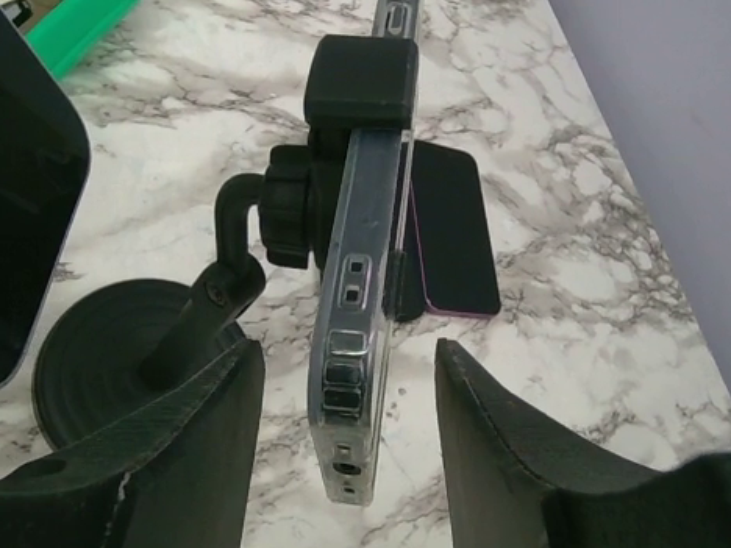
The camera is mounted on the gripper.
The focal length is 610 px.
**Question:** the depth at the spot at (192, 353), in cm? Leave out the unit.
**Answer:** 27.0

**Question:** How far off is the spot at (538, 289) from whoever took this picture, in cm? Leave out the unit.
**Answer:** 51.0

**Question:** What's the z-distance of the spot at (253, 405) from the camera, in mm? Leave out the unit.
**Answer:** 136

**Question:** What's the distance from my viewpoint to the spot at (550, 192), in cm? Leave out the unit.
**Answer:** 57.2

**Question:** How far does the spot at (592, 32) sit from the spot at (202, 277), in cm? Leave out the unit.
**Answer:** 66.1

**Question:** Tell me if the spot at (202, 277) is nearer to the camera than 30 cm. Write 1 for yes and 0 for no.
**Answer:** 1

